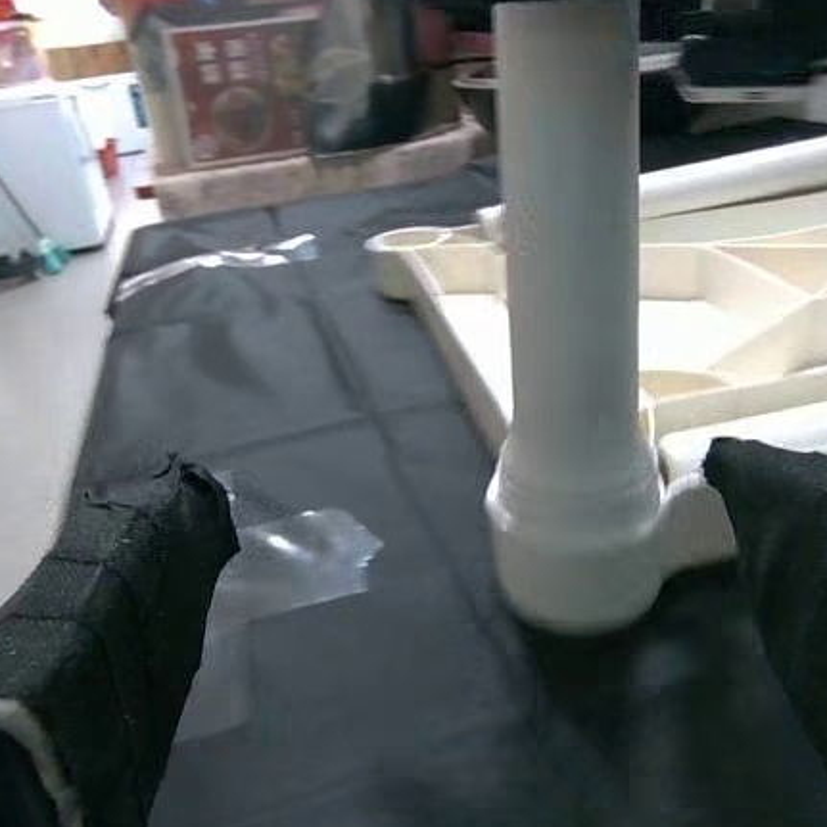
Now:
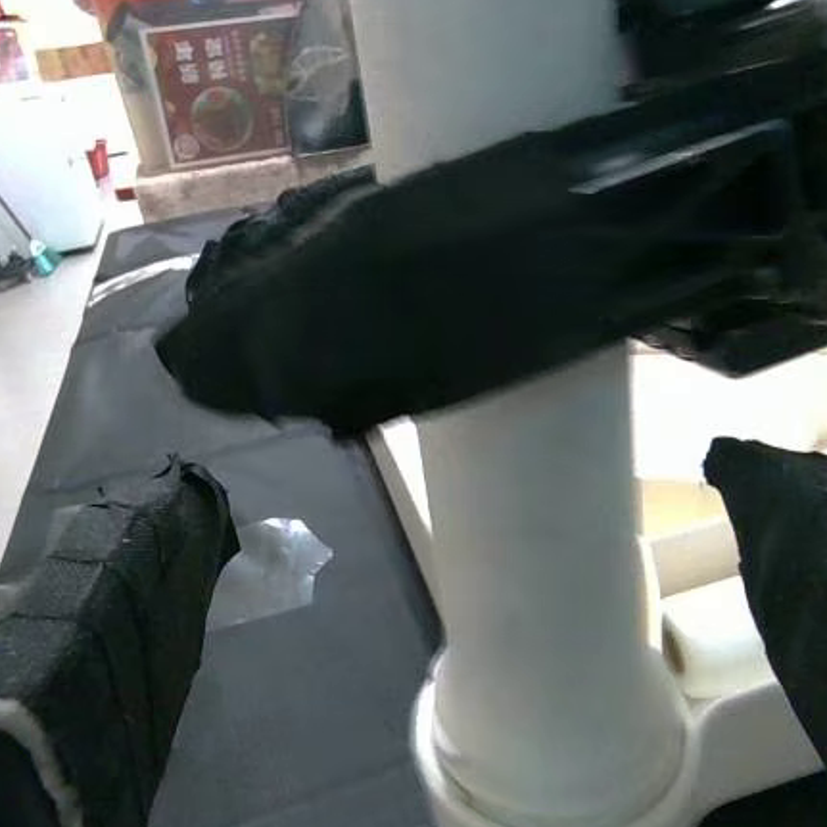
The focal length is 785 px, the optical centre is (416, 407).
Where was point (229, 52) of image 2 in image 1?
[250, 53]
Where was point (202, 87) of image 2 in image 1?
[223, 87]
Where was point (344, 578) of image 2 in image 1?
[396, 567]
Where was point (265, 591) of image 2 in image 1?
[317, 579]
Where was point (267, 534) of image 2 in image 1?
[316, 524]
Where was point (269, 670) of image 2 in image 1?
[329, 652]
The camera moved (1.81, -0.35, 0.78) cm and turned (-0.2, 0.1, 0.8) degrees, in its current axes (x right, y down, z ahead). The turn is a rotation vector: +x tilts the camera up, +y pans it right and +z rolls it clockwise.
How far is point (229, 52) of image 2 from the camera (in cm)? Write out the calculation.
In image 1: (250, 53)
Lens distortion: small
Without the rotation = (250, 53) rotated by (0.2, -0.1, -0.8) degrees = (243, 52)
Shift in x = 243 - 229 = 14 px
Pixels from centre = 243 - 416 = -173 px
Depth = (focal length * move right - pixels from centre * move ahead) / shift = (785 * 1.81 - (-173) * 0.78) / 14 = (1420.85 - (-134.94)) / 14 = 1555.79 / 14 = 111.1 cm
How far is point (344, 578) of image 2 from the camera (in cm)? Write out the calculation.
In image 1: (396, 567)
Lens distortion: small
Without the rotation = (396, 567) rotated by (0.2, -0.1, -0.8) degrees = (397, 564)
Shift in x = 397 - 344 = 53 px
Pixels from centre = 397 - 416 = -19 px
Depth = (focal length * move right - pixels from centre * move ahead) / shift = (785 * 1.81 - (-19) * 0.78) / 53 = (1420.85 - (-14.82)) / 53 = 1435.67 / 53 = 27.1 cm
